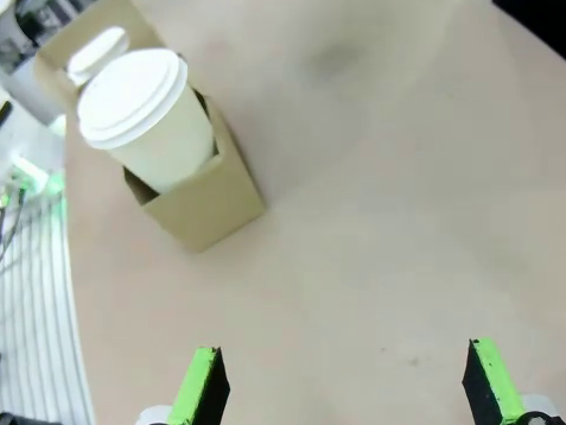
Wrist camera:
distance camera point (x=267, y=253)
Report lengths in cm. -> 38.5
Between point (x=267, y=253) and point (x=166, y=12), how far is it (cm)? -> 53.6
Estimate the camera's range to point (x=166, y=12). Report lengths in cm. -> 69.4
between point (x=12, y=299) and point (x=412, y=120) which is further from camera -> point (x=12, y=299)
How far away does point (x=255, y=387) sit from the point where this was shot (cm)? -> 32.8
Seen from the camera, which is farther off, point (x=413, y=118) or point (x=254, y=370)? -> point (x=413, y=118)
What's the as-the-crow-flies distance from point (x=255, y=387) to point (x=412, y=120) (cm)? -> 28.5
